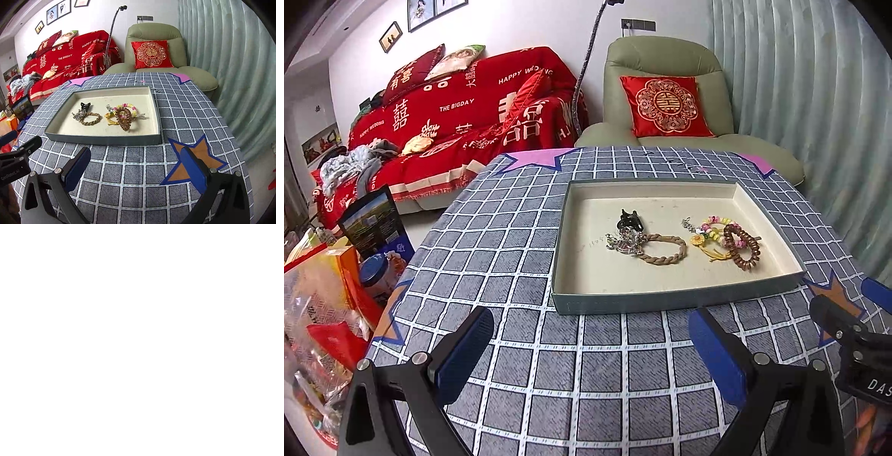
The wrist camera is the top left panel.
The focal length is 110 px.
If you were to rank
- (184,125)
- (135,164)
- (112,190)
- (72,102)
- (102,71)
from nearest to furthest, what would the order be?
(112,190), (135,164), (184,125), (72,102), (102,71)

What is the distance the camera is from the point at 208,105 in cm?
31.1

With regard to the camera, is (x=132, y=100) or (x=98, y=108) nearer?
(x=98, y=108)

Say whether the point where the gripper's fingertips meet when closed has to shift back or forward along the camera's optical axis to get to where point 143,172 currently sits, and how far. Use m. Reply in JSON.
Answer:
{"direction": "forward", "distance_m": 0.044}

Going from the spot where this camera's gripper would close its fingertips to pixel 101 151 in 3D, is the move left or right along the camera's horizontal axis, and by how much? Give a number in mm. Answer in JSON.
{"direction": "left", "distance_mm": 73}

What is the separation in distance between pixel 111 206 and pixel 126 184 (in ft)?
0.16

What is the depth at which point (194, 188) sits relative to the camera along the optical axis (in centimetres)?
13.6

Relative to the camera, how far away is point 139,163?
187 mm

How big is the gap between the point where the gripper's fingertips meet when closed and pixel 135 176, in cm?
7.8

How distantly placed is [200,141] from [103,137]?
0.22 meters

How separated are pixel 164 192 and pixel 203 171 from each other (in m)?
0.12

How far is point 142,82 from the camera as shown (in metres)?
0.45

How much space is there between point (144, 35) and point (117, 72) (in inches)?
29.36

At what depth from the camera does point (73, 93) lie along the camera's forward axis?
0.35m

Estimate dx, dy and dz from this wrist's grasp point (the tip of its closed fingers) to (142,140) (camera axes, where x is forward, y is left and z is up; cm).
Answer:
(7.3, -1.3, -0.7)

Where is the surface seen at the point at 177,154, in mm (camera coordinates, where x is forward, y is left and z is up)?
(195, -85, -73)

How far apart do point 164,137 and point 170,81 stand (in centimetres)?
33.5

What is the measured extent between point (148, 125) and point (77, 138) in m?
0.17

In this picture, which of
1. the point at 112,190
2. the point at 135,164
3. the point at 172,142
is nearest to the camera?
the point at 112,190

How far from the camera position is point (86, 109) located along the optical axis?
301 mm

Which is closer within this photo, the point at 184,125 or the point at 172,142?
the point at 172,142

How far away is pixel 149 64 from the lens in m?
0.97

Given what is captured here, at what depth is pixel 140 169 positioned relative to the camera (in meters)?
0.18

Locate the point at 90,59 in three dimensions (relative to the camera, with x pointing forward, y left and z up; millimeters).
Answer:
(830, 424, 556)

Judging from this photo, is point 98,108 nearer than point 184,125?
No

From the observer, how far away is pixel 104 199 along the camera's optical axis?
0.13m

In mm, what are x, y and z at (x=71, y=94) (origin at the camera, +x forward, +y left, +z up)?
(345, 240, 89)
